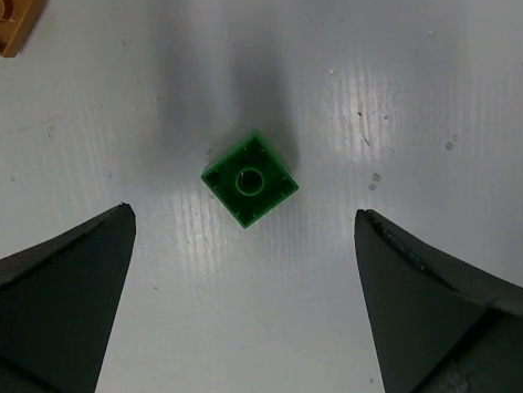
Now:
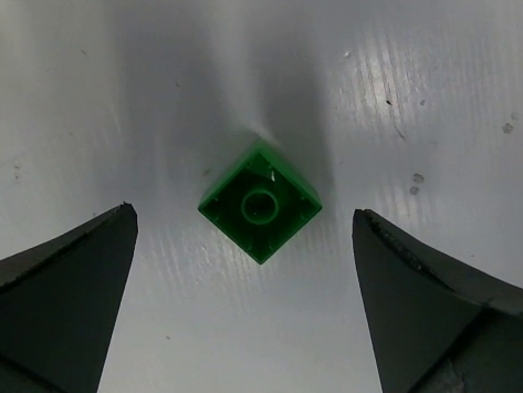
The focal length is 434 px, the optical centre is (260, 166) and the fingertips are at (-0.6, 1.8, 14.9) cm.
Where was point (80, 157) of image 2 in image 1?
[106, 126]
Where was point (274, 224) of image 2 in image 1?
[259, 197]
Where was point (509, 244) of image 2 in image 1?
[442, 239]
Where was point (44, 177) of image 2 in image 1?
[73, 139]
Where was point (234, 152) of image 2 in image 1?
[233, 137]
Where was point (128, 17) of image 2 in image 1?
[165, 19]
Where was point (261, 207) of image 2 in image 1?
[250, 182]
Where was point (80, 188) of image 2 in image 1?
[102, 152]
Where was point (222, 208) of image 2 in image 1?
[220, 179]
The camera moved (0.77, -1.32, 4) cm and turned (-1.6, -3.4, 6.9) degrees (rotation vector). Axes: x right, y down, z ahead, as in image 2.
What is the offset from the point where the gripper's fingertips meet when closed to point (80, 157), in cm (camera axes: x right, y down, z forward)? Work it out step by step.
Match in image 1: (106, 126)
Lens distortion: small
Without the rotation = (106, 126) rotated by (1.6, 3.4, -6.9) degrees = (130, 132)
Shift in x = 130 - 80 = 50 px
Pixels from centre = 130 - 260 = -130 px
Depth = (focal length * move right - pixels from centre * move ahead) / shift = (434 * 0.77 - (-130) * 4) / 50 = (334.18 - (-520)) / 50 = 854.18 / 50 = 17.1 cm
Right of the camera = (x - centre x) * depth / focal length = (80 - 260) * 17.1 / 434 = -7.1 cm
Down from the camera = (y - centre y) * depth / focal length = (157 - 166) * 17.1 / 434 = -0.4 cm
Offset = (right, down, depth) - fingertips = (-7.1, -0.4, 17.1) - (-0.6, 1.8, 14.9) = (-6.5, -2.2, 2.2) cm
If I closed now, would that point be between the fingertips? no
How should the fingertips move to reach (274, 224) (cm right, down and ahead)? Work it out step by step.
Match in image 1: (259, 197)
Lens distortion: small
Without the rotation = (259, 197) rotated by (1.6, 3.4, -6.9) degrees = (288, 183)
Shift in y = 183 - 224 = -41 px
Pixels from centre = 183 - 166 = 17 px
Depth = (focal length * move down - pixels from centre * move ahead) / shift = (434 * (-1.32) - 17 * 4) / (-41) = (-572.88 - 68) / (-41) = -640.88 / (-41) = 15.6 cm
Right of the camera = (x - centre x) * depth / focal length = (274 - 260) * 15.6 / 434 = 0.5 cm
Down from the camera = (y - centre y) * depth / focal length = (224 - 166) * 15.6 / 434 = 2.1 cm
Offset = (right, down, depth) - fingertips = (0.5, 2.1, 15.6) - (-0.6, 1.8, 14.9) = (1.1, 0.3, 0.7) cm
If I closed now, would that point be between the fingertips? yes
